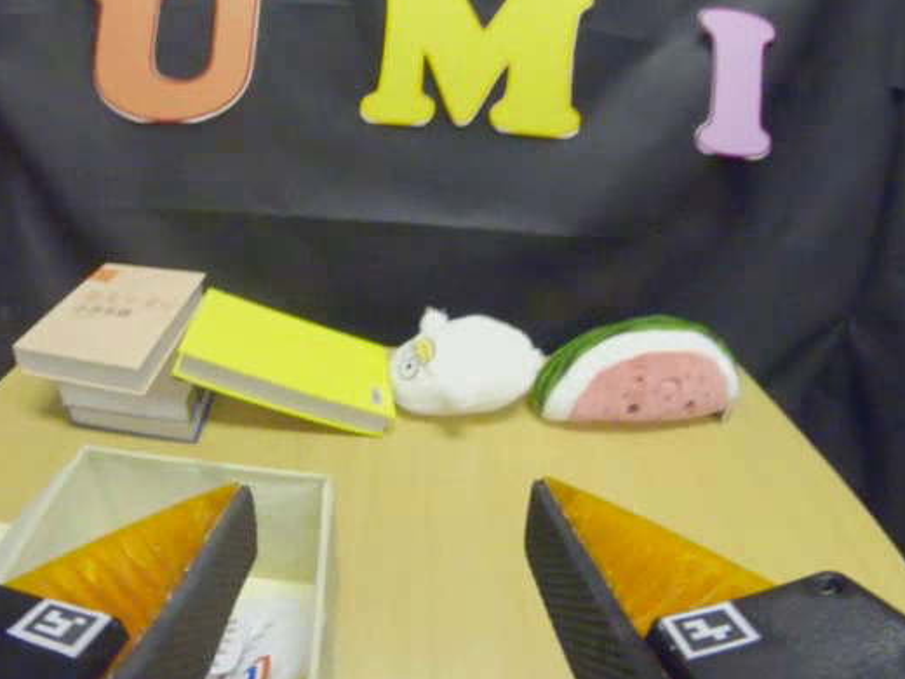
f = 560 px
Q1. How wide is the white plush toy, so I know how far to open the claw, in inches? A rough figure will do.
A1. 7 inches

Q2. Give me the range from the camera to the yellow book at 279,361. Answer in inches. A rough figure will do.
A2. 24 inches

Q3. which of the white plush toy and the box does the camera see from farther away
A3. The white plush toy

